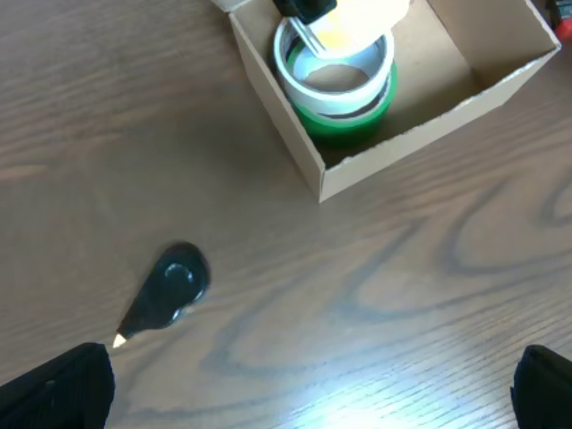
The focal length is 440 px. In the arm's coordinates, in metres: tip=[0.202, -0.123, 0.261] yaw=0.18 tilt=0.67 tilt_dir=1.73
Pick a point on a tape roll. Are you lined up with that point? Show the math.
Tape roll: pixel (374, 60)
Where the gripper would land, going straight down: (302, 325)
Gap right in the picture ≈ 0.051 m
Gap up in the picture ≈ 0.191 m
Picture right, in the arm's axes = (cos(yaw), sin(yaw)) = (cos(0.18), sin(0.18)) = (0.984, 0.179)
Picture up, in the arm's axes = (-sin(yaw), cos(yaw)) = (-0.179, 0.984)
Move = gap right · picture right + gap up · picture up = 0.051 · (0.984, 0.179) + 0.191 · (-0.179, 0.984) = (0.016, 0.197) m
Goal = tip + move = (0.202, -0.123) + (0.016, 0.197) = (0.218, 0.074) m
Length of the move = √(0.016² + 0.197²) = 0.198 m
Lined up (within 0.02 m)? 0.198 ≥ 0.02, so no
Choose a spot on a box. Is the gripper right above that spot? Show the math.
Box: pixel (475, 38)
Where the gripper would land, going straight down: (302, 325)
Gap right in the picture ≈ 0.148 m
Gap up in the picture ≈ 0.242 m
Picture right, in the arm's axes = (cos(yaw), sin(yaw)) = (cos(0.18), sin(0.18)) = (0.984, 0.179)
Picture up, in the arm's axes = (-sin(yaw), cos(yaw)) = (-0.179, 0.984)
Move = gap right · picture right + gap up · picture up = 0.148 · (0.984, 0.179) + 0.242 · (-0.179, 0.984) = (0.102, 0.265) m
Goal = tip + move = (0.202, -0.123) + (0.102, 0.265) = (0.304, 0.142) m
Length of the move = √(0.102² + 0.265²) = 0.284 m
Lined up (within 0.02 m)? 0.284 ≥ 0.02, so no
